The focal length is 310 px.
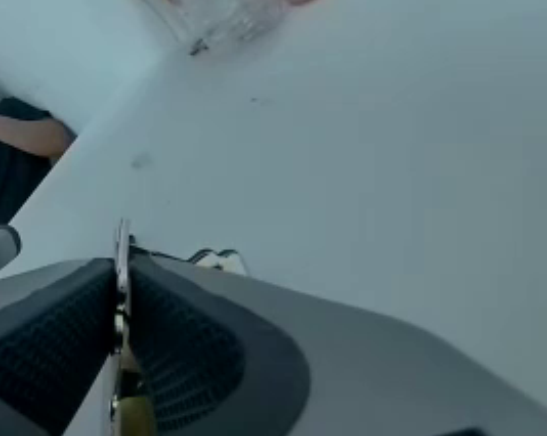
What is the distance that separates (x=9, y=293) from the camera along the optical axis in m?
0.063

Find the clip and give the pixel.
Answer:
[121, 275]

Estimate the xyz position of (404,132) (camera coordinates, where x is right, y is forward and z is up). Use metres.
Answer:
(0.058, 0.139, 0.033)

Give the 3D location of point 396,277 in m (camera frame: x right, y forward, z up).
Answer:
(0.041, 0.116, -0.020)

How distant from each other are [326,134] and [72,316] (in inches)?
5.87

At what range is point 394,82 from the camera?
0.155m

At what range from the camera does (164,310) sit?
0.289 ft

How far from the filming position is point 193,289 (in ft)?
0.289

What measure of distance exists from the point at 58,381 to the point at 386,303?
101 mm

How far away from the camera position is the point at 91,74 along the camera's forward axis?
51.1 centimetres

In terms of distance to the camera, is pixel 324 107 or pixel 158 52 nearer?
pixel 324 107

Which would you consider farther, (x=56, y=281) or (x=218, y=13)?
(x=218, y=13)

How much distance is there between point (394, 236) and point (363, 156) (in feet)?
0.145

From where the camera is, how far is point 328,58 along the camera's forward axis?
0.678 ft

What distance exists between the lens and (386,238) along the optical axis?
0.125 metres

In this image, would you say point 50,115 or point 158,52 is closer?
point 158,52

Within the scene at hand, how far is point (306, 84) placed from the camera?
0.211 m

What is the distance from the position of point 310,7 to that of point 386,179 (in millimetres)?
217
